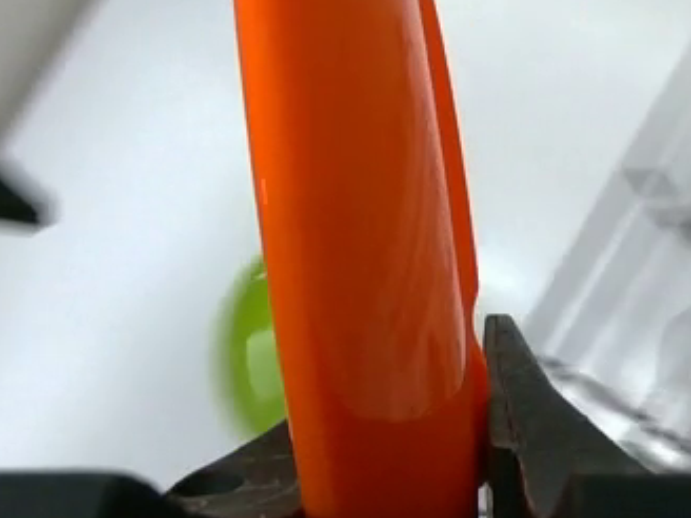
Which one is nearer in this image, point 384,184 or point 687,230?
point 384,184

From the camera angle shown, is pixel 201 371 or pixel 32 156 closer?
pixel 201 371

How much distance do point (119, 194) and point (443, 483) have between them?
63.5 cm

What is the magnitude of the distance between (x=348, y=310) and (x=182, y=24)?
668mm

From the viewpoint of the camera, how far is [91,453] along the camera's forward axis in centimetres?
62.5

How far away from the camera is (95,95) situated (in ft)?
2.405

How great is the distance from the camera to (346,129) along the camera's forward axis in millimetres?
71

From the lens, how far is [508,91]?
510mm

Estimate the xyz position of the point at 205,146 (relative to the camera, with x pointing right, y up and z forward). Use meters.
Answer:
(-0.103, 0.085, 0.645)

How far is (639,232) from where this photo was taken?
0.441 m

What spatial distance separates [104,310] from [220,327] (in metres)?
0.115

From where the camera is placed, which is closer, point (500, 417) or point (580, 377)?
point (500, 417)

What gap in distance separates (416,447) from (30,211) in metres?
0.315

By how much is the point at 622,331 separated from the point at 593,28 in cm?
19.0

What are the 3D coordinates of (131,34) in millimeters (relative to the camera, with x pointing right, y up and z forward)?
(-178, 190, 730)

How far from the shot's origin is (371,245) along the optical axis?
0.073 m

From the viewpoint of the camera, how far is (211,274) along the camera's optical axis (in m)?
0.607

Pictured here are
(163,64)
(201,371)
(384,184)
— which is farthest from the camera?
(163,64)

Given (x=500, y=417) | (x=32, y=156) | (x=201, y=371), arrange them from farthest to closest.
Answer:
(x=32, y=156) > (x=201, y=371) > (x=500, y=417)

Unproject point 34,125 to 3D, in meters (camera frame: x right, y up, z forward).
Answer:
(-0.266, 0.117, 0.766)

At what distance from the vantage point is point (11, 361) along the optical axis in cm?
69.9

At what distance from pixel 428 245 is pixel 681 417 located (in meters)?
0.375

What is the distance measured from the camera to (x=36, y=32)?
2.410 feet
